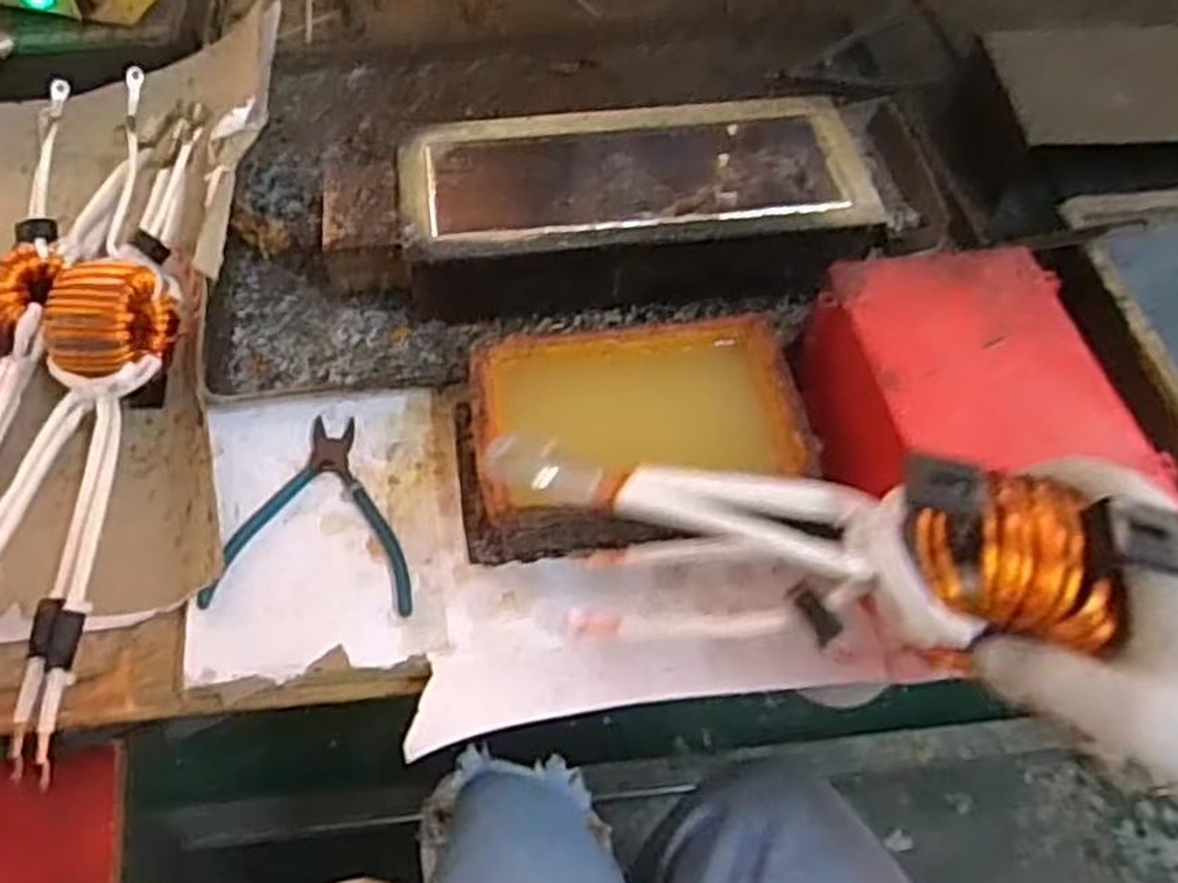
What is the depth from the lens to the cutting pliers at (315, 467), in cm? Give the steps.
Opposite edges: (195, 600), (413, 600)
True size across the view ≈ 14.1 cm
Size in pixels = 413 − 195 = 218 px
Focal length ≈ 940 px
Distance from the camera = focal length × true size / size in pixels = 940 × 14.1 / 218 = 60.8 cm
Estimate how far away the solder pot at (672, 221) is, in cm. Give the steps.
Opposite edges: (401, 230), (879, 187)
True size across the view ≈ 36.5 cm
Size in pixels = √((879 − 401)² + (230 − 187)²) = 480 px
Distance from the camera = focal length × true size / size in pixels = 940 × 36.5 / 480 = 71.5 cm
